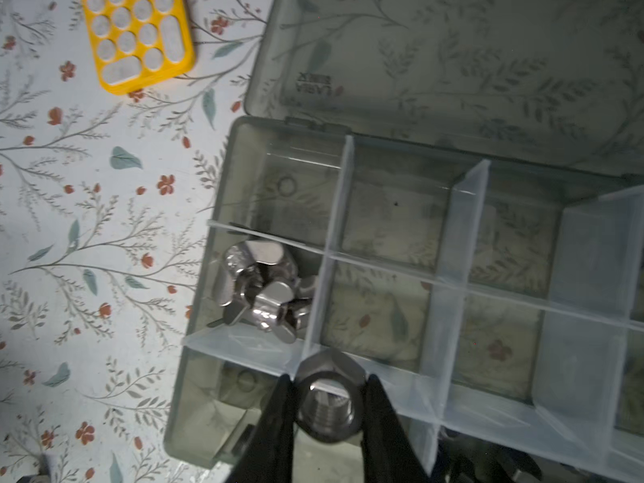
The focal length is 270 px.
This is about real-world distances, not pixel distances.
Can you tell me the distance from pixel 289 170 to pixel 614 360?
21.1 cm

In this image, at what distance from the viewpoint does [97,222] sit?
237 millimetres

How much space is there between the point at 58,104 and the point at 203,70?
0.460ft

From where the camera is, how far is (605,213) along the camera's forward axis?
0.467ft

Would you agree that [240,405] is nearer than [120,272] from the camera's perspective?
Yes

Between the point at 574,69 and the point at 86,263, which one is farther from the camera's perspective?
the point at 86,263

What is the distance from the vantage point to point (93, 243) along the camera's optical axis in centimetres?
23.7

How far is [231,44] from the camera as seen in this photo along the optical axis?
224mm

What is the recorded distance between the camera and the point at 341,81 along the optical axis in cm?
20.7

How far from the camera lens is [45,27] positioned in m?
0.25

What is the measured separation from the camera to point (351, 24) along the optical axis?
0.680 ft

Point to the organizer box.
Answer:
(219, 209)

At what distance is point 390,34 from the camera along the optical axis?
0.663 feet

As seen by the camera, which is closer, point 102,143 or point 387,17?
point 387,17

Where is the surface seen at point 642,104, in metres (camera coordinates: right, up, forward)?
(0.216, 0.086, 0.174)

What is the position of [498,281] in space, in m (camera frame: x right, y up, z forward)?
(0.122, -0.026, 0.184)

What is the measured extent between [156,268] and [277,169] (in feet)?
0.41

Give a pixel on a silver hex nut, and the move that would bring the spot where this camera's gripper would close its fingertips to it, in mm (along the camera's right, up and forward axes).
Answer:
(331, 400), offset (1, -3, -1)

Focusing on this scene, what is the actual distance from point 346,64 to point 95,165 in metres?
0.23
